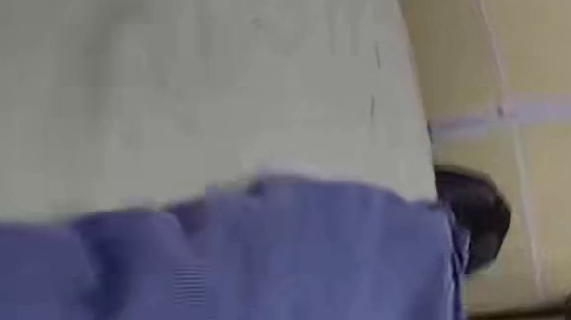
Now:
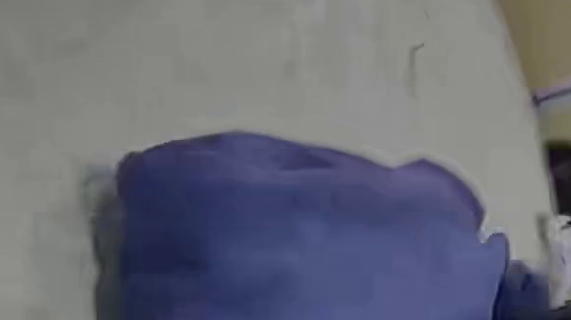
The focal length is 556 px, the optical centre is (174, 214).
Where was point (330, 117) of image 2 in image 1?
[317, 147]
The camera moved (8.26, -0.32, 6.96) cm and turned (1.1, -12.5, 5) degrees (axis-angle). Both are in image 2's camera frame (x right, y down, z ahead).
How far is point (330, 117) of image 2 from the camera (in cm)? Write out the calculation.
In image 1: (317, 147)
Lens distortion: small
Without the rotation = (317, 147) rotated by (-1.1, 12.5, -5) degrees = (449, 134)
Disparity in x = 449 - 330 = 119 px
Pixels from centre = 449 - 174 = 275 px
Depth = (focal length * move right - pixels from centre * move ahead) / disparity = (556 * 8.26 - 275 * 6.96) / 119 = (4592.56 - 1914) / 119 = 2678.56 / 119 = 22.5 cm
